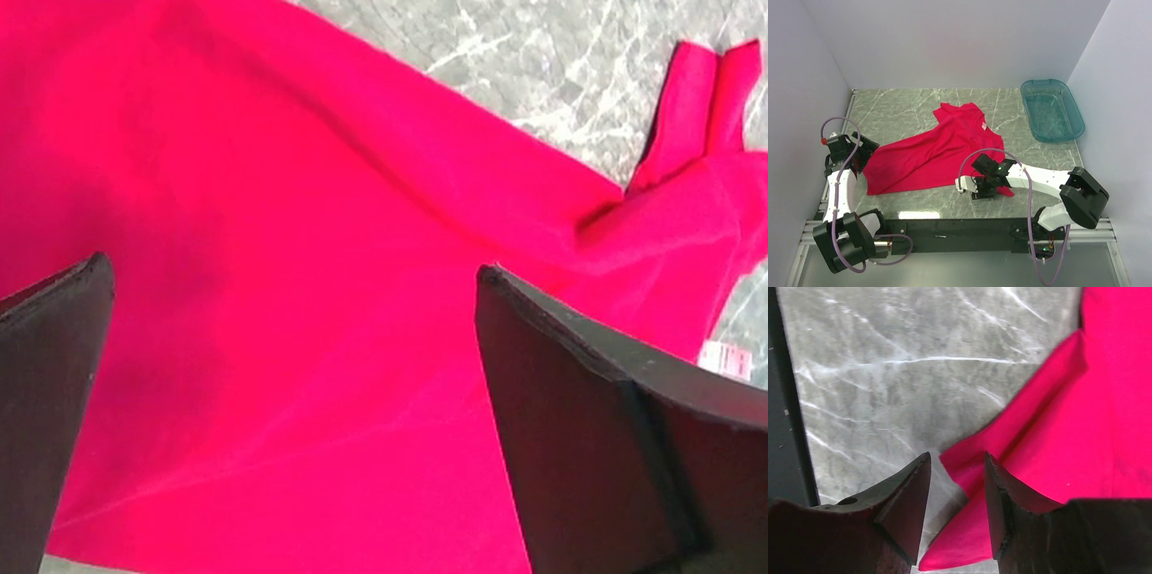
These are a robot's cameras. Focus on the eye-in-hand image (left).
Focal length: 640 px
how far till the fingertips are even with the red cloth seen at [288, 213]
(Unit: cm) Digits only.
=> 8.3
